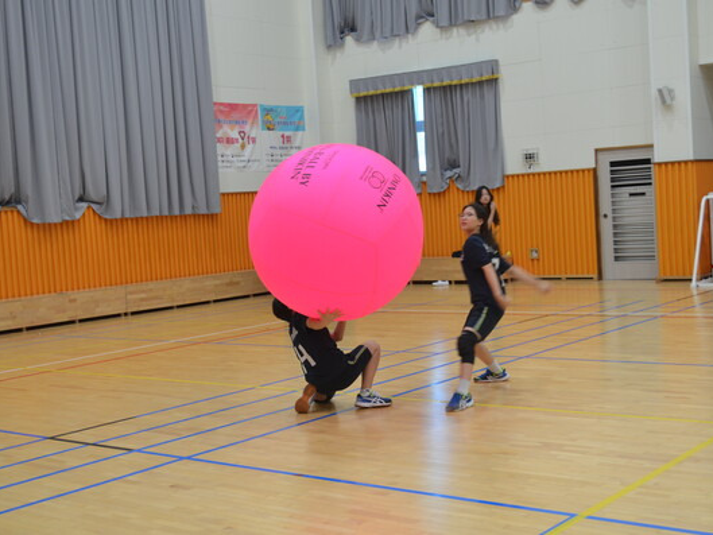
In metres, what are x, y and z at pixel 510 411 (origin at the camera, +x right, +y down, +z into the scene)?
(1.01, 0.95, 6.07)

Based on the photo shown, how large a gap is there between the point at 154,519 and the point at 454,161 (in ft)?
42.4

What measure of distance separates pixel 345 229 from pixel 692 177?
34.7 ft

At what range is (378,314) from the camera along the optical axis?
12406 millimetres

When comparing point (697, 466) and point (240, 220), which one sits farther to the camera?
point (240, 220)

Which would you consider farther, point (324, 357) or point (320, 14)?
point (320, 14)

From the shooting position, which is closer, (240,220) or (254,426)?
(254,426)

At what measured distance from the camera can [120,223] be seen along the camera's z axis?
47.5 feet

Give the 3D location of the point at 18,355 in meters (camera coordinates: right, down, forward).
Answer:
(-3.86, 1.00, 10.51)

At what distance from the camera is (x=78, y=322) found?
1377 centimetres

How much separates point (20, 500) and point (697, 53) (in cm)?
1236

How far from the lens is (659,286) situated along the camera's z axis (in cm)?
1387

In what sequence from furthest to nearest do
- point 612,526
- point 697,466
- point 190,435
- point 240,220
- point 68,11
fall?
point 240,220 > point 68,11 > point 190,435 > point 697,466 > point 612,526

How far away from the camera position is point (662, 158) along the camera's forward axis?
14247 mm

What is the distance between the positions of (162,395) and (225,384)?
1.84 ft

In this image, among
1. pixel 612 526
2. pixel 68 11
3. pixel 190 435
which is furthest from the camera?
pixel 68 11

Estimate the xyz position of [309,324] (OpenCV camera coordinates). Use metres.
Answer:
(-0.30, 0.36, 5.85)

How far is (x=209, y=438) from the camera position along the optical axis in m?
5.84

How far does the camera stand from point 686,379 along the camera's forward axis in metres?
6.74

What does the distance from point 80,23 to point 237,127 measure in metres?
3.46

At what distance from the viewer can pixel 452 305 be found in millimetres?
12999

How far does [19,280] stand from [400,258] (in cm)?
946

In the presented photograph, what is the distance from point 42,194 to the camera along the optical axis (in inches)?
521
